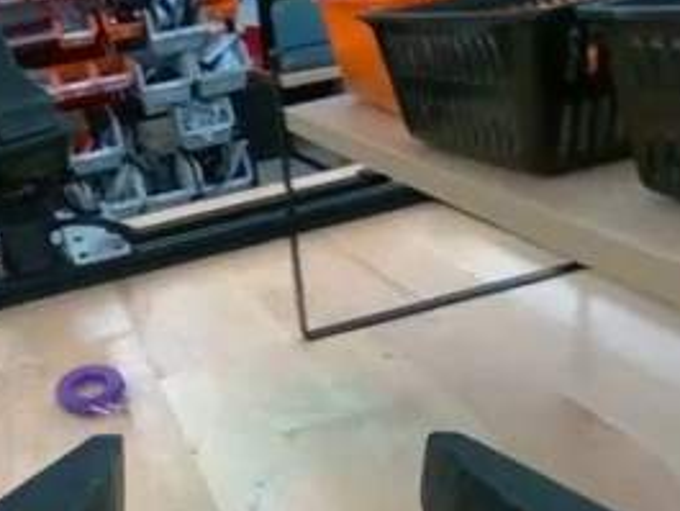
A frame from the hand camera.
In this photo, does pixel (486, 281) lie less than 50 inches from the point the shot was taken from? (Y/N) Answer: Y
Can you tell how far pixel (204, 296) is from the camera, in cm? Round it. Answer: 63
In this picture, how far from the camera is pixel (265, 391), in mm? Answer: 481
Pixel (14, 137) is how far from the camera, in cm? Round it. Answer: 62
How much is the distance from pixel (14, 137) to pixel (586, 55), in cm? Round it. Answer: 48
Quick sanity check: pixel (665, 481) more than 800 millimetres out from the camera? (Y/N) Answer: N
